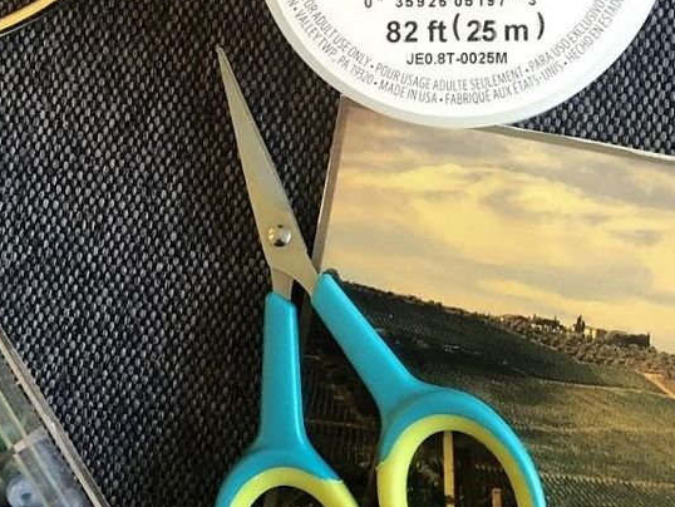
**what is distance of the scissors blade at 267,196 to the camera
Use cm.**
39.5

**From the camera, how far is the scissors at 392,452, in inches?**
15.1

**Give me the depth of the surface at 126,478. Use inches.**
15.7

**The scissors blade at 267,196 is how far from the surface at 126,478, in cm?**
5.9

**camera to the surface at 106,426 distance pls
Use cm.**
40.0

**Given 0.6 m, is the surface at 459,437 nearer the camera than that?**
yes

